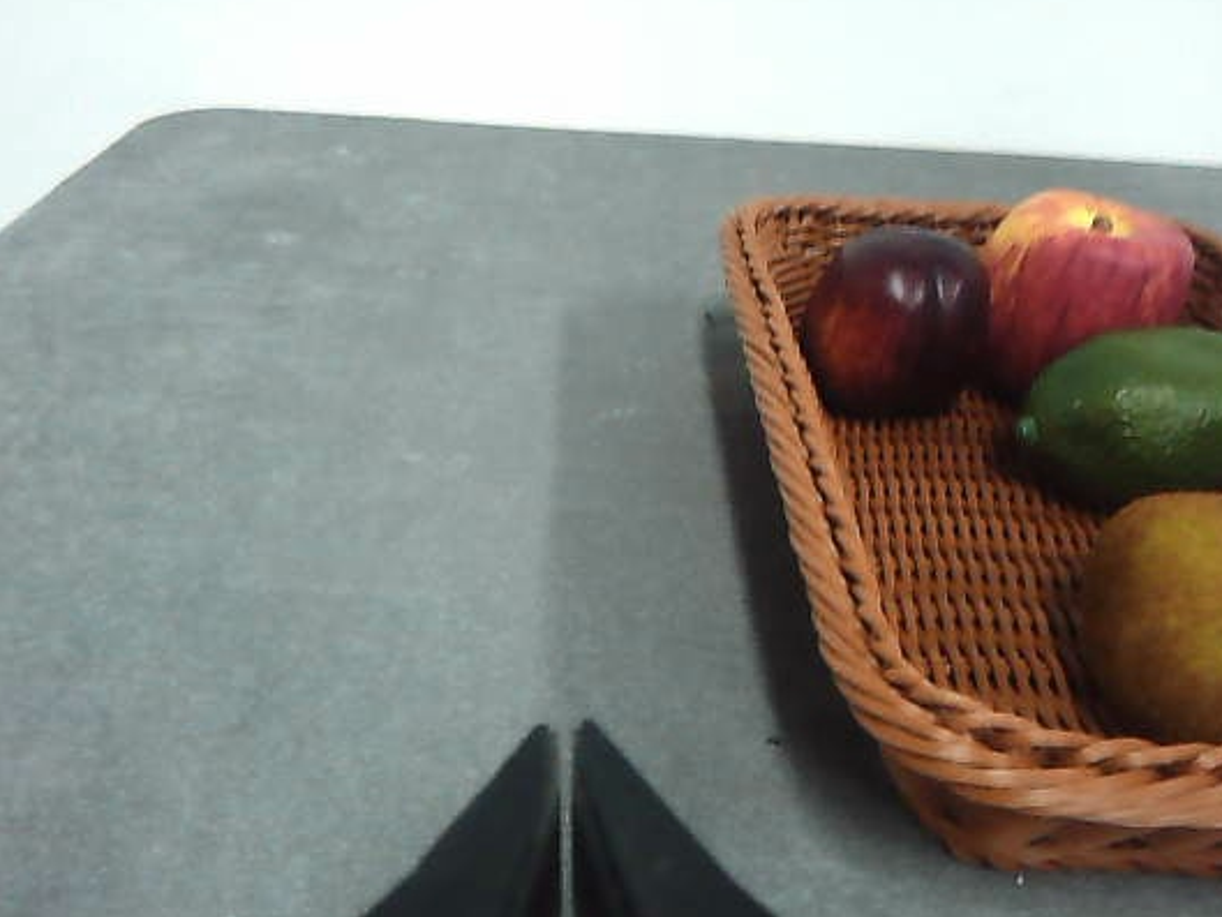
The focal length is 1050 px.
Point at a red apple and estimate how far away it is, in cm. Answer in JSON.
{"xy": [1082, 264], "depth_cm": 34.5}
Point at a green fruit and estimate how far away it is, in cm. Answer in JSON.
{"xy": [1146, 409], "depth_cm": 30.9}
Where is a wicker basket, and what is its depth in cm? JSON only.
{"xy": [943, 560], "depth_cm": 31.2}
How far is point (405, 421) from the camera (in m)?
0.381
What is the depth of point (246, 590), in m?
0.301
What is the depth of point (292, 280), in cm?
47.6
